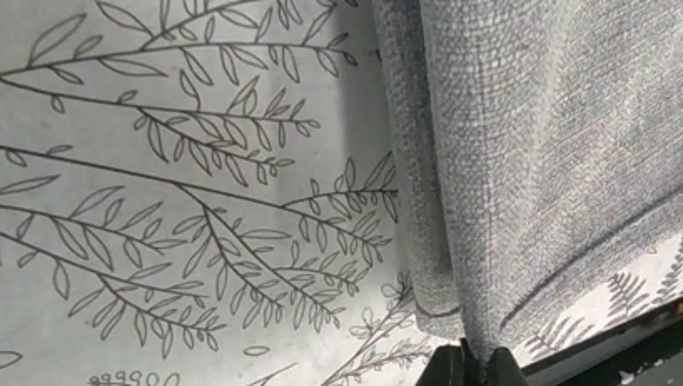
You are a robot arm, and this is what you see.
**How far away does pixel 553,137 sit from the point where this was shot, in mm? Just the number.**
156

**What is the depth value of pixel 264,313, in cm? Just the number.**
14.8

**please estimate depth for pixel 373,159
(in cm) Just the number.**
14.2

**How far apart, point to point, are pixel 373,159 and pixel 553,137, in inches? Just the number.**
1.7

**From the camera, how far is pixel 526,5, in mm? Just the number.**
122

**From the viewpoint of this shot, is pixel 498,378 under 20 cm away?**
Yes

